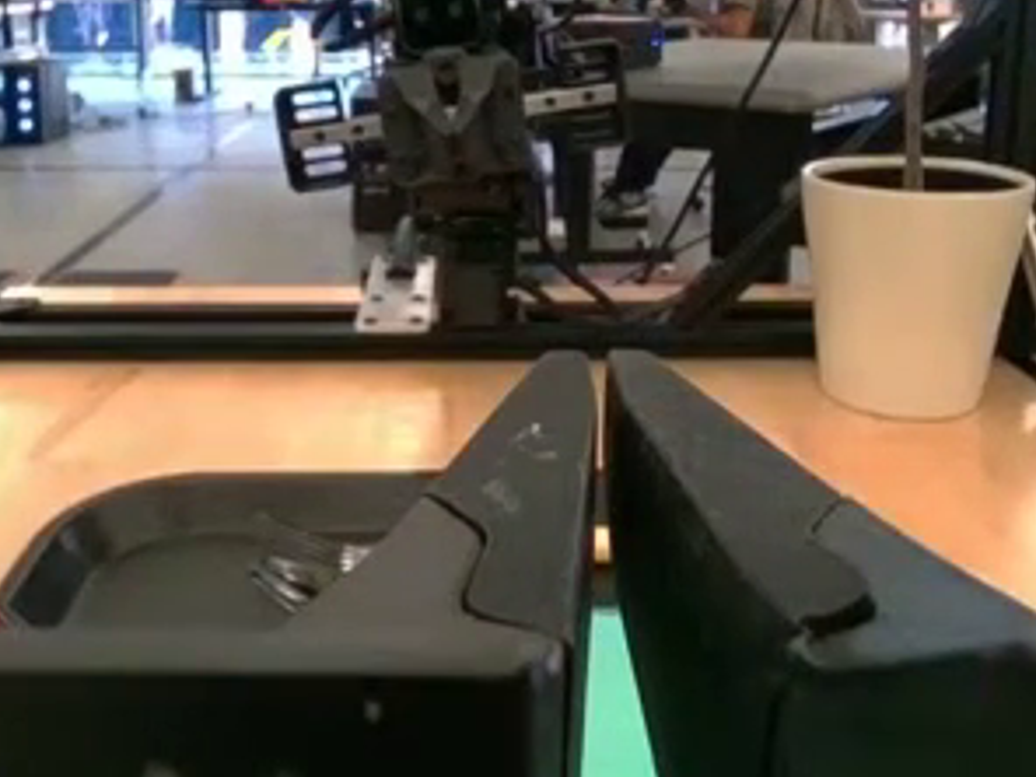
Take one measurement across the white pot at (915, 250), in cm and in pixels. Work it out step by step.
Physical span: about 10.7 cm
Edges: (817, 288), (1009, 288)
Span in pixels = 1009 - 817 = 192 px
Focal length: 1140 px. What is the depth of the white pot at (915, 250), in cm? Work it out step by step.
Distance from the camera = focal length * physical span / span in pixels = 1140 * 10.7 / 192 = 63.5 cm
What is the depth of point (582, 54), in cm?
60.2
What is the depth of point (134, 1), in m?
5.58
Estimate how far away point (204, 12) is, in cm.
556.5
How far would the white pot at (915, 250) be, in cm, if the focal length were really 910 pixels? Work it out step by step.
Distance from the camera = focal length * physical span / span in pixels = 910 * 10.7 / 192 = 50.7 cm
